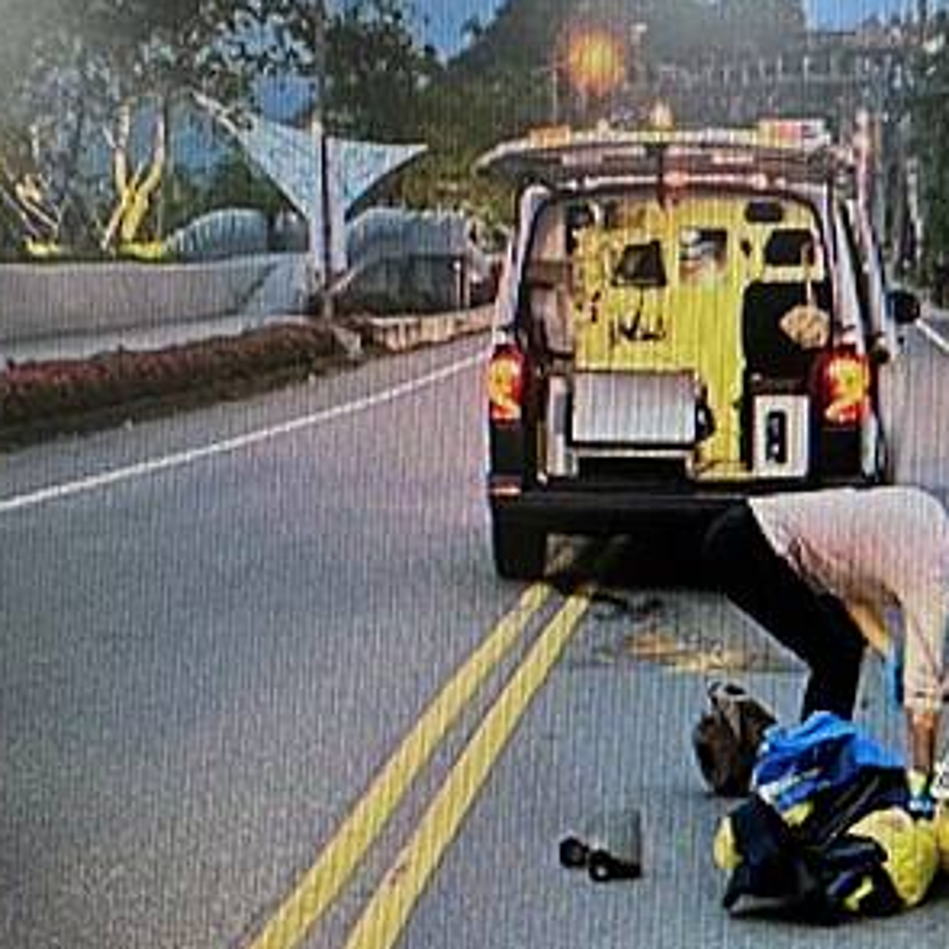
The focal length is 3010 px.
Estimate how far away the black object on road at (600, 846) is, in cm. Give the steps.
Endpoints: (556, 846), (643, 846)
True span ~ 23.7 cm
Span in the image = 643 - 556 = 87 px
Depth = focal length * true span / span in the image = 3010 * 23.7 / 87 = 820.0 cm
